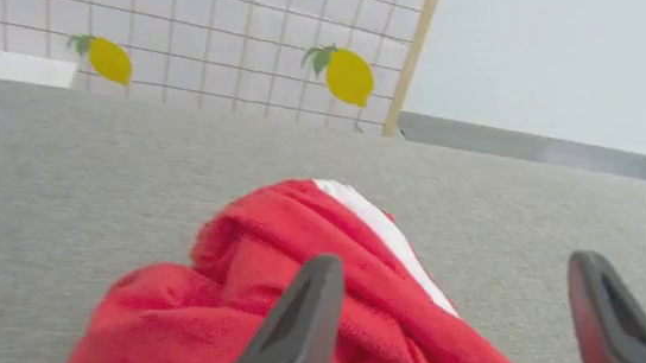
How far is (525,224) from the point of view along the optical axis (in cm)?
37.0

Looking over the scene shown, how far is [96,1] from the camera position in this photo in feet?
2.700

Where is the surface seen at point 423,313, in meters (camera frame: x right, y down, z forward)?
(0.031, 0.041, 0.174)

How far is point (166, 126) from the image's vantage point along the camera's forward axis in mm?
372

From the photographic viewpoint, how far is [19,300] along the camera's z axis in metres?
0.231

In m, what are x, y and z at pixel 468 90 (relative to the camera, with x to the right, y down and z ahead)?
(0.294, -0.187, 1.150)

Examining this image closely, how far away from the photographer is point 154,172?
32.2 cm

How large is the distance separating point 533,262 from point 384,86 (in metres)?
0.641

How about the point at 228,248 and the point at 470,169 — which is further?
the point at 470,169

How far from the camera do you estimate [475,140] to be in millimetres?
1227

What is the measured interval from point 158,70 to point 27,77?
160mm

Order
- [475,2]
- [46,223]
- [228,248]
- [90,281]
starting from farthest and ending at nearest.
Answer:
[475,2]
[46,223]
[90,281]
[228,248]

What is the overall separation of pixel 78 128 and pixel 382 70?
64.0 cm

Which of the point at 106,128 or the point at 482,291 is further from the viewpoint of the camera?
the point at 106,128

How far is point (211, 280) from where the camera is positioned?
0.195 metres

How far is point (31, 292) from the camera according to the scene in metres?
0.236

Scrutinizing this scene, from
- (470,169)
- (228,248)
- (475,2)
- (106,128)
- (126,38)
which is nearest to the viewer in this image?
(228,248)

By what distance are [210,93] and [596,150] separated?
0.921 meters

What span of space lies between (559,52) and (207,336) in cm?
114.1

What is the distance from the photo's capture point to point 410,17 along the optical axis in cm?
88.1

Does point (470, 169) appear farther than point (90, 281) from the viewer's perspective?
Yes

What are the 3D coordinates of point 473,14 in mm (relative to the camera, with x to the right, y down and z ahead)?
(278, -311, 1059)

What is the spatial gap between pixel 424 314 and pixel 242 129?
0.246 m
